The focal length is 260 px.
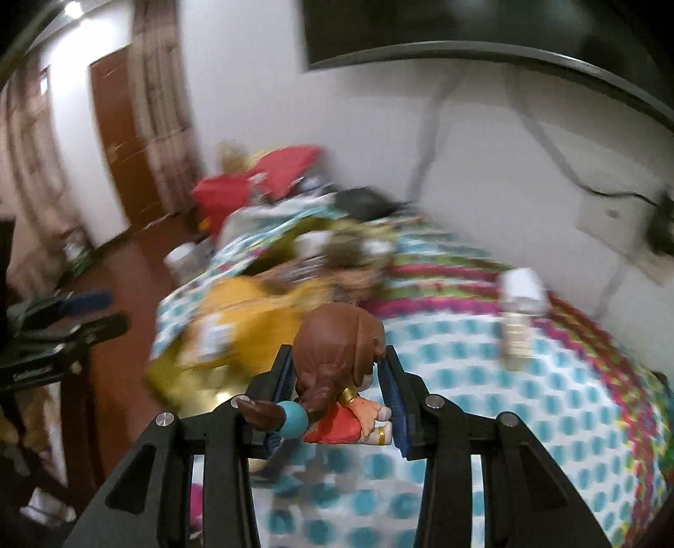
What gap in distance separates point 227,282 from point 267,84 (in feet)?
2.602

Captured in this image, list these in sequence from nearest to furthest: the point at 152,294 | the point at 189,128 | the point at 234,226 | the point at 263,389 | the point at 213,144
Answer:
1. the point at 263,389
2. the point at 234,226
3. the point at 152,294
4. the point at 213,144
5. the point at 189,128

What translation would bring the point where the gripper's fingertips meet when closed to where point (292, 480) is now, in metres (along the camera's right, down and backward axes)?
(-0.038, 0.126, -0.043)

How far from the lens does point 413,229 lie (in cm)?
44.5

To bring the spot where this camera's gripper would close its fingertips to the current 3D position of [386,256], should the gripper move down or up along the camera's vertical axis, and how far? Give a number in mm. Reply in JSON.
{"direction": "up", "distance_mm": 77}

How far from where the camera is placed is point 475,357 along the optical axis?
0.247 metres

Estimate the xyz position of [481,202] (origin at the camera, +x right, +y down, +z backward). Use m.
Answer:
(0.235, -0.135, -0.357)

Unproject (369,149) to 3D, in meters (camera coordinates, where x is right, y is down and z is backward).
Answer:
(0.070, -0.294, -0.498)

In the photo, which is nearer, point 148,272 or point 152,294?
point 152,294

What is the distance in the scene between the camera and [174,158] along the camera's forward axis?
196.1cm

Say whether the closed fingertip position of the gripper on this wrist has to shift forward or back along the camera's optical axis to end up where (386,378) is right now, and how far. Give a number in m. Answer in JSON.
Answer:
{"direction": "back", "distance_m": 0.031}

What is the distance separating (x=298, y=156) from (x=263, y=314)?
53.0 cm

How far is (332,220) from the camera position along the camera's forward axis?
0.393 metres

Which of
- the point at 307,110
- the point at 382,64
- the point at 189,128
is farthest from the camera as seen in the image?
the point at 189,128

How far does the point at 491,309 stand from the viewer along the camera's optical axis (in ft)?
0.966

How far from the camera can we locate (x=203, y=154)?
2.005 metres

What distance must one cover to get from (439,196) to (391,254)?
169 millimetres

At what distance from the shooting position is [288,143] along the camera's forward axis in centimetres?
73.7

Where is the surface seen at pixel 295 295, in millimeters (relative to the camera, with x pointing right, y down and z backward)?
(-38, 8, -239)

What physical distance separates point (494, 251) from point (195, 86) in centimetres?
231.4

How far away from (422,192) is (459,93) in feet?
0.674

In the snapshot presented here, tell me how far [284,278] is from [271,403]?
0.738ft

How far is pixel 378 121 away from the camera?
1.442 feet

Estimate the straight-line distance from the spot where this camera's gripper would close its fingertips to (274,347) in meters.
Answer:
0.099

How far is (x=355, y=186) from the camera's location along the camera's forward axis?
59.4cm

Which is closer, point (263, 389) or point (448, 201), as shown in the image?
point (263, 389)

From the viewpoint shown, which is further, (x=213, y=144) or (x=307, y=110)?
(x=213, y=144)
